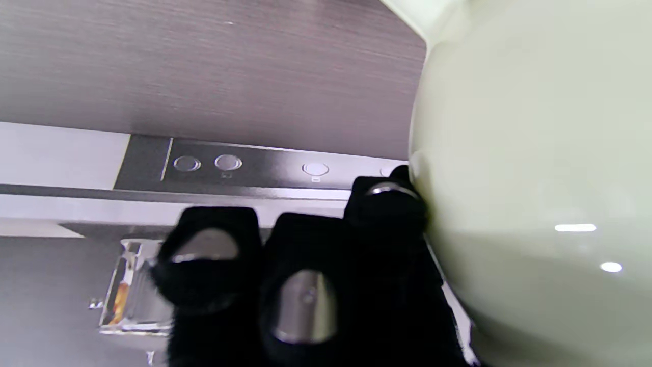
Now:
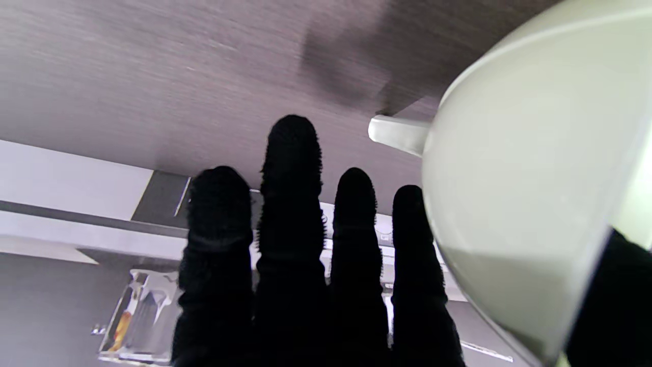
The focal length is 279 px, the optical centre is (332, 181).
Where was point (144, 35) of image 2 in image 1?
out of view
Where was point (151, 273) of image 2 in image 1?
[143, 242]
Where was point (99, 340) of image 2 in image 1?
[97, 314]
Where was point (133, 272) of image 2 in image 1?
[124, 242]
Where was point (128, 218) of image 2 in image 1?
[110, 187]
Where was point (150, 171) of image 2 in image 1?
[126, 135]
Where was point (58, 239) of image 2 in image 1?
[36, 216]
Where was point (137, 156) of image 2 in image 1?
[105, 115]
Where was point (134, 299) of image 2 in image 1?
[130, 270]
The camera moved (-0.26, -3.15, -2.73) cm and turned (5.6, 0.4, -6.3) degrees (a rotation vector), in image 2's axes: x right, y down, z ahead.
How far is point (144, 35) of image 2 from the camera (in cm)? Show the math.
Match in image 1: out of view, so can't triangulate
Estimated depth ≈ 11.8 cm
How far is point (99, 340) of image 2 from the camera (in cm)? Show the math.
Match in image 1: (97, 314)
Lens distortion: small
Corrected for the turn = (97, 314) rotated by (-5.6, -0.4, 6.3) degrees = (66, 321)
Disparity in x = 66 − 99 = -33 px
Pixels from centre = 66 − 332 = -266 px
Depth = (focal length × move right − pixels from centre × move ahead) / disparity = (279 × (-0.26) − (-266) × (-2.73)) / (-33) = (-72.54 − 726.18) / (-33) = -798.72 / (-33) = 24.2 cm
